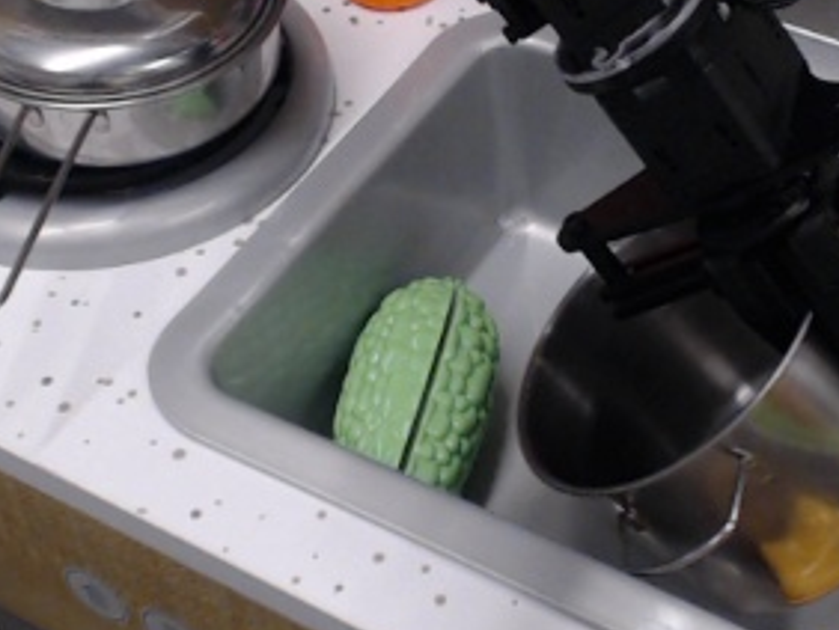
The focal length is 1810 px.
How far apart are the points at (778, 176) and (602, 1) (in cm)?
5.8
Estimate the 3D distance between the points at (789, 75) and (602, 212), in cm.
5.6
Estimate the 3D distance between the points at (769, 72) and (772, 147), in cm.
2.2
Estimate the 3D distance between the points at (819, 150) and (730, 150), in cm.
2.0
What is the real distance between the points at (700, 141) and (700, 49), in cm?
2.3
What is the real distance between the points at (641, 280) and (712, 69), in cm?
7.1
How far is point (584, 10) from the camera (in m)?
0.384
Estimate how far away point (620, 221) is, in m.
0.430
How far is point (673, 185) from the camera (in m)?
0.413
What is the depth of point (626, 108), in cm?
40.1
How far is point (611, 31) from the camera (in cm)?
38.8
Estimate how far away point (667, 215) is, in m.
0.420
